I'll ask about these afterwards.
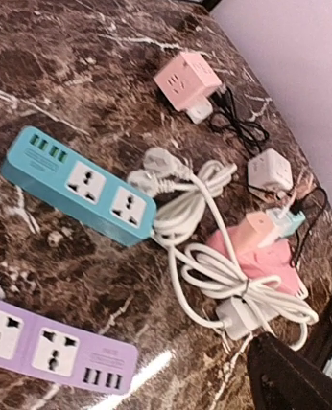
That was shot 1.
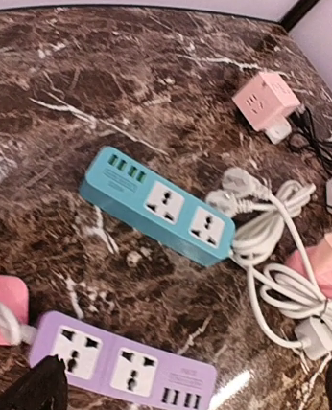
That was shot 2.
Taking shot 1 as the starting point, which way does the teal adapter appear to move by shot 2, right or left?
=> Right
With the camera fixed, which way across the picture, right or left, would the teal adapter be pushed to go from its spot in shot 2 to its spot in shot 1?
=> Left
